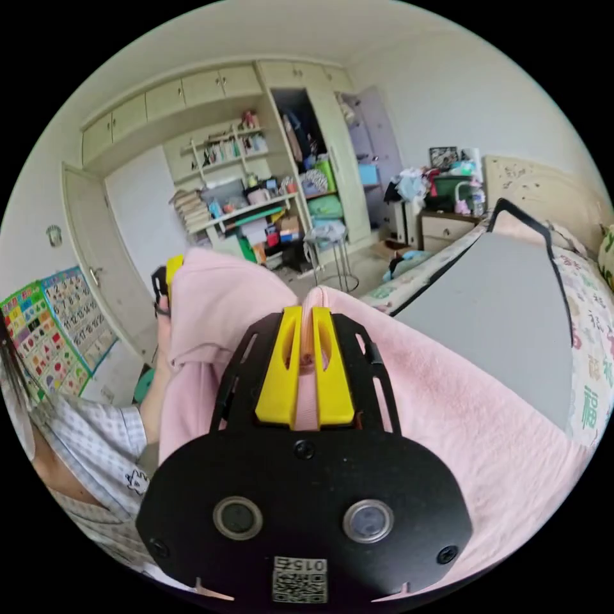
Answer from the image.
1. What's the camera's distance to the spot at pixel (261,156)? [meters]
1.80 meters.
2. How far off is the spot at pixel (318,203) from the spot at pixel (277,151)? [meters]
0.81 meters.
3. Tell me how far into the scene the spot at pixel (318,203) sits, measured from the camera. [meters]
1.95 meters.
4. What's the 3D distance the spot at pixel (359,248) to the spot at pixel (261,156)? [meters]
1.82 meters.
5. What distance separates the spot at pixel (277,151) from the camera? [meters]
1.60 meters.
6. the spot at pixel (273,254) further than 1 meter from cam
Yes.
